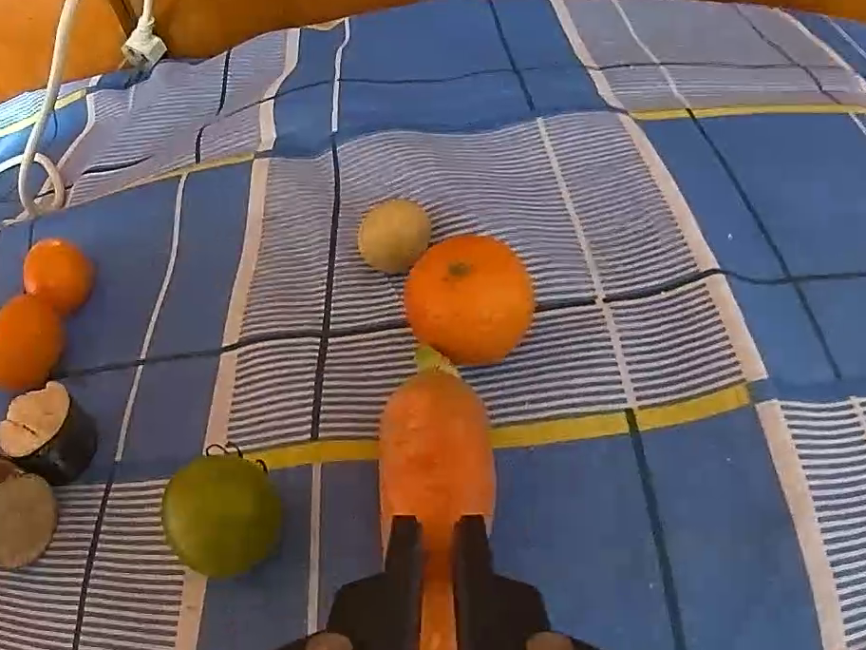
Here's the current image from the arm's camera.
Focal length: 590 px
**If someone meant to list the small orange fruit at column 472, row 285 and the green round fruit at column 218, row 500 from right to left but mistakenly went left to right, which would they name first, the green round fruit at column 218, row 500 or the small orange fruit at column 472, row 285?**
the green round fruit

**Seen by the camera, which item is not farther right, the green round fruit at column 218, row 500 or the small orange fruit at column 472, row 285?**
the green round fruit

